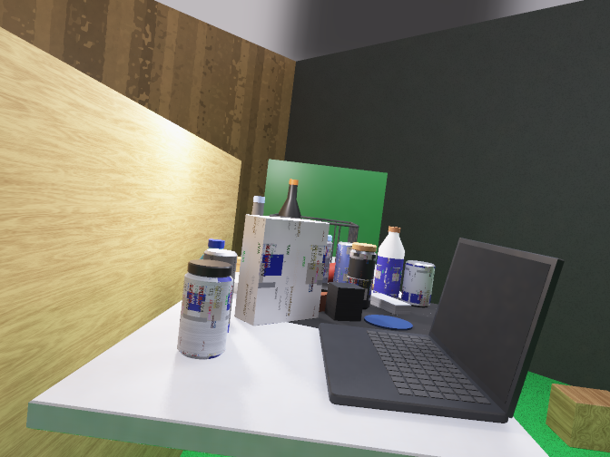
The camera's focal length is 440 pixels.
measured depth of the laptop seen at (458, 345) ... 680 millimetres
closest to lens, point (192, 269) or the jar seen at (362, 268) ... point (192, 269)
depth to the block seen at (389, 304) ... 1016 millimetres
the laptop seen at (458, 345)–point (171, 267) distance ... 831 millimetres
